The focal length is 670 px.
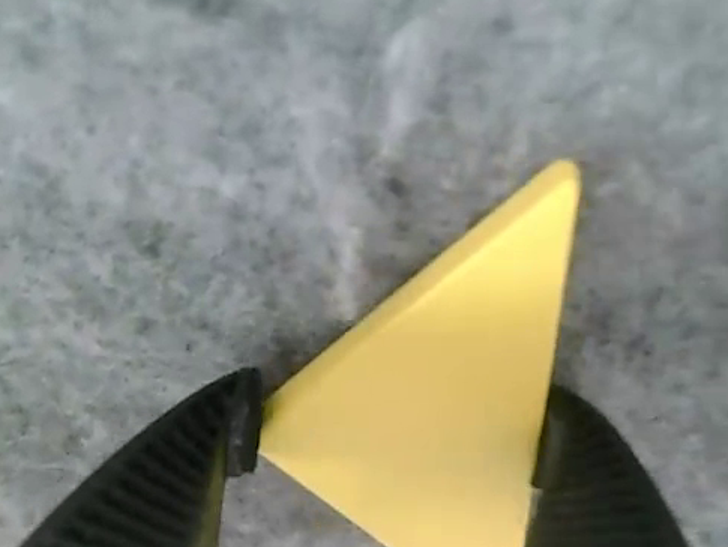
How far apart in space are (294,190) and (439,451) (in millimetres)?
49

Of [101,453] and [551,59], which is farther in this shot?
[101,453]

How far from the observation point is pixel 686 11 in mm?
83

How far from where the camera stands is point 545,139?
0.299 feet

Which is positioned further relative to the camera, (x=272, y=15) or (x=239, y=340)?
(x=239, y=340)

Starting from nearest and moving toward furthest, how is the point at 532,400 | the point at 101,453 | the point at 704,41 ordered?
1. the point at 704,41
2. the point at 532,400
3. the point at 101,453

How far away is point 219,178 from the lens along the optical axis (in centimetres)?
9.8

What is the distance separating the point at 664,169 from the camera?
9.1 cm

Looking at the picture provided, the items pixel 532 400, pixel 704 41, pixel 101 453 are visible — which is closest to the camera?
pixel 704 41

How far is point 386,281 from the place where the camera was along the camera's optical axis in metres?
0.103

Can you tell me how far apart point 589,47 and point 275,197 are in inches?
1.81

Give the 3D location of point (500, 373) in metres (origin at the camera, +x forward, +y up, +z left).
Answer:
(0.103, -0.015, -0.021)

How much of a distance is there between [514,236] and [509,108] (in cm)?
1.7

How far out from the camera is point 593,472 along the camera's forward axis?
3.84 inches

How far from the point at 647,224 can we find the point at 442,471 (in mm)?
51

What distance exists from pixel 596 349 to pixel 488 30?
0.050 metres

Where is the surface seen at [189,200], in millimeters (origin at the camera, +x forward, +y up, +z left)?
(101, 11, 26)

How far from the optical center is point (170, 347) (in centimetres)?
11.4

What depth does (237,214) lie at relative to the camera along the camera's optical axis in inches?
3.97

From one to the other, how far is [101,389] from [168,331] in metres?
0.020

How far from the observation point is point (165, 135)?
0.316ft

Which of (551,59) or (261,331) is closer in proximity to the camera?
(551,59)

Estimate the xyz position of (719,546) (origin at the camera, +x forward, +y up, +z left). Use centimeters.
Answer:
(12.0, -4.7, -6.2)
